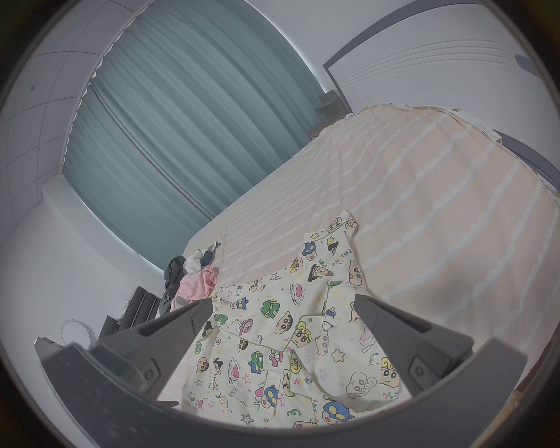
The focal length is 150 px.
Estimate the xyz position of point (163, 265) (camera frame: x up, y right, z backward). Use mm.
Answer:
(-712, -1981, -2135)

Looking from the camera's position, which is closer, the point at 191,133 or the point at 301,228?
the point at 301,228

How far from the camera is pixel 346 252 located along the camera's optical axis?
28.8cm

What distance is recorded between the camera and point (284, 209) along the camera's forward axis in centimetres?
63.9

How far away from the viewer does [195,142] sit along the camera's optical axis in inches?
48.07

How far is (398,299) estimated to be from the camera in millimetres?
193

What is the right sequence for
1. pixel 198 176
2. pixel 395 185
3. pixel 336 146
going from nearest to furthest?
pixel 395 185 → pixel 336 146 → pixel 198 176

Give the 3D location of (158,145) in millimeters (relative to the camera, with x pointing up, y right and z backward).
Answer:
(793, -1231, -1161)

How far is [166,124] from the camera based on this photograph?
1068mm

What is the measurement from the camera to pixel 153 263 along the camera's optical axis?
6.831 feet

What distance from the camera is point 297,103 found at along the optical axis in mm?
1189

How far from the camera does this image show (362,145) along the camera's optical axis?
0.442 metres

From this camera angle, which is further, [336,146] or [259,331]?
[336,146]

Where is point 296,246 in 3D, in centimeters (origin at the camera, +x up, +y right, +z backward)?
(-6.7, 4.9, -44.3)

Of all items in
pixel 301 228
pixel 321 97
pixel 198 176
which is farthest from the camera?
pixel 198 176

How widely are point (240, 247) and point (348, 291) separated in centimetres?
52.7

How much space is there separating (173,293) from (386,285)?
32.82 inches

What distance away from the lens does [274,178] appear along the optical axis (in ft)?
3.370

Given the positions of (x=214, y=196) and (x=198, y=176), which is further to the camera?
(x=214, y=196)

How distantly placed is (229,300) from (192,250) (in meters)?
0.935

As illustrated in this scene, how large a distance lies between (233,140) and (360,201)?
1310 millimetres

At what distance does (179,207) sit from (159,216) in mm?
371

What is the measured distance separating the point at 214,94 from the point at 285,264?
1.494 meters
